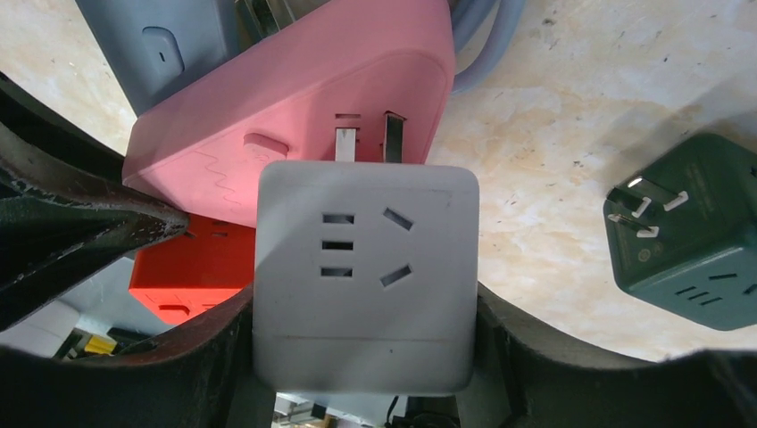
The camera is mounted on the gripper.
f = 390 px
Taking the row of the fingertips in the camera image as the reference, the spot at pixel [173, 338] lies below it.
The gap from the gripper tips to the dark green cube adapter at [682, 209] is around 4.9 in.
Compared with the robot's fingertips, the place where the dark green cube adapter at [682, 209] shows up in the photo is higher.
